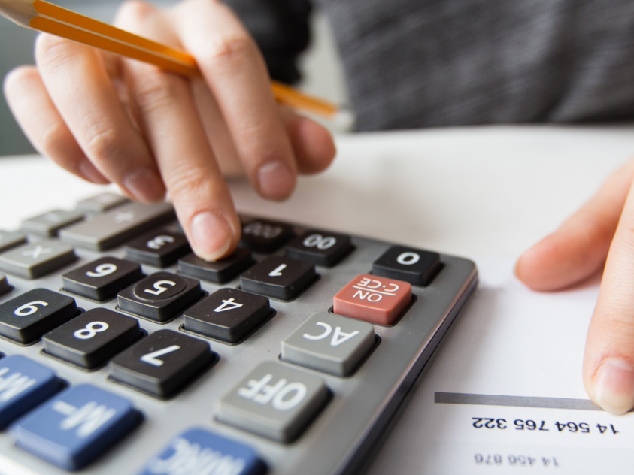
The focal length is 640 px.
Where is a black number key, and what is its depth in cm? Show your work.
Position in the image: (162, 362)
Opposite edges: (112, 374), (213, 351)
Size in the image = √((213 - 112)² + (374 - 351)²) = 104 px
True size ≈ 1.6 cm
Depth = focal length × true size / size in the image = 640 × 1.6 / 104 = 9.8 cm
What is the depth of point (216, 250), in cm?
12.8
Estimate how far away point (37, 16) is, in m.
0.116
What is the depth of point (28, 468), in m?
0.083
